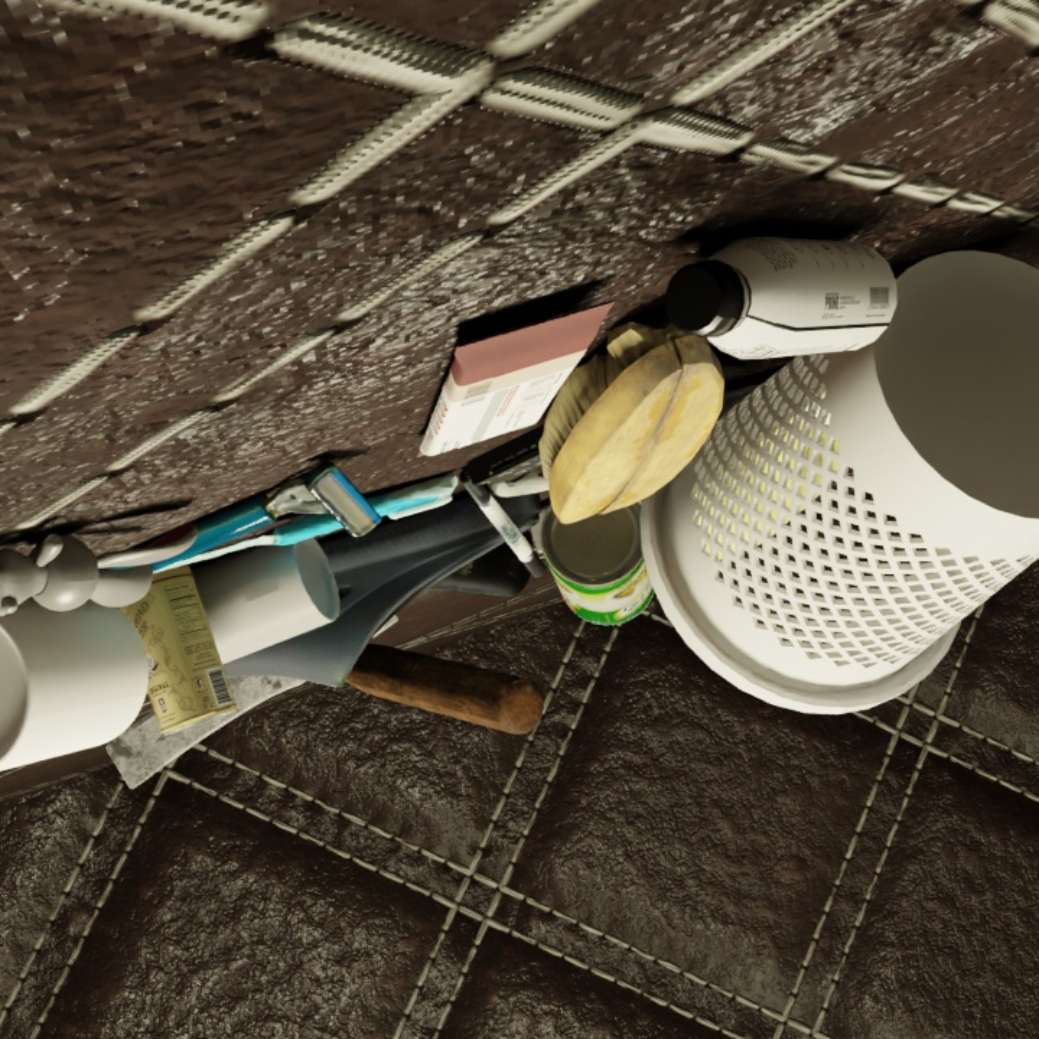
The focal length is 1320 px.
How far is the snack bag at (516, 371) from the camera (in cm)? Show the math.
Opposite edges: (419, 453), (612, 305)
Real span parallel to the image plane: about 9.3 cm
Span in pixels = sqrt((612 - 419)^2 + (453 - 305)^2) = 243 px
Depth = focal length * real span / span in pixels = 1320 * 9.3 / 243 = 50.5 cm
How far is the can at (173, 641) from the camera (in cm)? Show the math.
Opposite edges: (152, 581), (198, 722)
Real span parallel to the image plane: about 7.3 cm
Span in pixels = sqrt((198 - 152)^2 + (722 - 581)^2) = 148 px
Depth = focal length * real span / span in pixels = 1320 * 7.3 / 148 = 65.1 cm
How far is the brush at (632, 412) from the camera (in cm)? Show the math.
Opposite edges: (549, 501), (713, 349)
Real span parallel to the image plane: about 9.7 cm
Span in pixels = sqrt((713 - 549)^2 + (501 - 349)^2) = 224 px
Depth = focal length * real span / span in pixels = 1320 * 9.7 / 224 = 57.2 cm
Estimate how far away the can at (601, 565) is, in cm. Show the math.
Opposite edges: (613, 511), (613, 626)
Real span parallel to the image plane: about 7.3 cm
Span in pixels = 626 - 511 = 115 px
Depth = focal length * real span / span in pixels = 1320 * 7.3 / 115 = 83.8 cm
